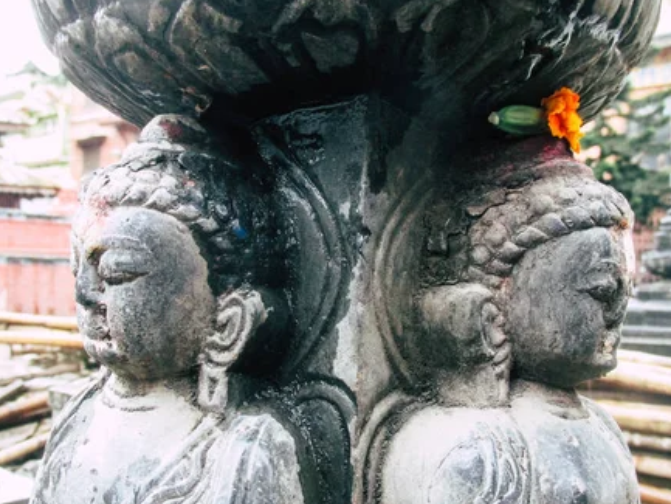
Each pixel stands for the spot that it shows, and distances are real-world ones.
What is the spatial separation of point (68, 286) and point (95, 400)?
11.2 m

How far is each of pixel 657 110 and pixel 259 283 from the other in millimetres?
9509

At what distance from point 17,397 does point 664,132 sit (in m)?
8.26

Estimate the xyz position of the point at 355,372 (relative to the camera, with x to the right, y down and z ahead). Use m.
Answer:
(0.02, 0.15, 0.93)

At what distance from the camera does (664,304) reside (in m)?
5.78

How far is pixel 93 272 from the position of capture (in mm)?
946

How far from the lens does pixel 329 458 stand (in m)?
0.92

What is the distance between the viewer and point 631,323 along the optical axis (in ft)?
18.9

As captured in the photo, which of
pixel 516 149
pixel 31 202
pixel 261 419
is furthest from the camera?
pixel 31 202

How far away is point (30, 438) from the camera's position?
14.2ft

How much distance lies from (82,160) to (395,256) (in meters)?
19.0

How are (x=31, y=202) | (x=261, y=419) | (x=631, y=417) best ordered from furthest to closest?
1. (x=31, y=202)
2. (x=631, y=417)
3. (x=261, y=419)

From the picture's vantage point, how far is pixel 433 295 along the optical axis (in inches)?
39.3

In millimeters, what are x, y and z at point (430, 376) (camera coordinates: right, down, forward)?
(127, 167, 1015)

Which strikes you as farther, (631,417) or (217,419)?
(631,417)

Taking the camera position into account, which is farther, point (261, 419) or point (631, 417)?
point (631, 417)

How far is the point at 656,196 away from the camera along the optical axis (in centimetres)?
913

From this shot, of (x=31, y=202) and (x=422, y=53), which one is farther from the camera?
(x=31, y=202)

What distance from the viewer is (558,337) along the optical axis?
95 centimetres

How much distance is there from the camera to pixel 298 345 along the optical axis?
3.25ft

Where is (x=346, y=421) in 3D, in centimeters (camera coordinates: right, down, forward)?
(1, 21, 92)

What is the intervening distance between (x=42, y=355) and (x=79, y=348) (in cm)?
38

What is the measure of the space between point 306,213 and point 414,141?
18cm
